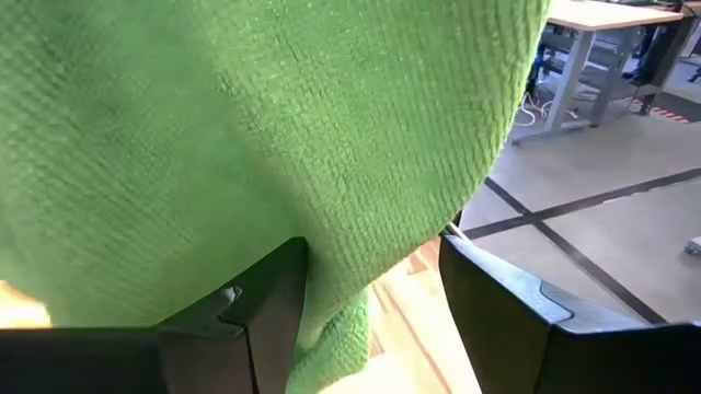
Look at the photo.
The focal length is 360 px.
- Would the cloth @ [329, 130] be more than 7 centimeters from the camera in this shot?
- Yes
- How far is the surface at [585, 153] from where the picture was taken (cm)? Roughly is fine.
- Approximately 255 centimeters
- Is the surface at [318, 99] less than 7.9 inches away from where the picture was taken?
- Yes
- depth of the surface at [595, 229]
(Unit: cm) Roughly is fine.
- Approximately 190 centimeters
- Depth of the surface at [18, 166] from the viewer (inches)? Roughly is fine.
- Approximately 4 inches
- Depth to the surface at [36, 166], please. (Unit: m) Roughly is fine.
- Approximately 0.10 meters
